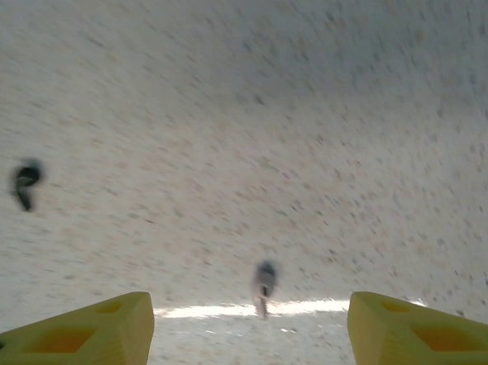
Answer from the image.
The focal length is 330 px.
Prompt: A person facing the same way as the camera: which side of the black stemmed earbud at pixel x=25, y=181 is the blurred greyish stemmed earbud at pixel x=262, y=286 on for them, right or left?
Response: right

Prompt: Would a gripper moving from the black stemmed earbud at pixel x=25, y=181 to the blurred greyish stemmed earbud at pixel x=262, y=286 need to go leftward in the frame?
Response: no

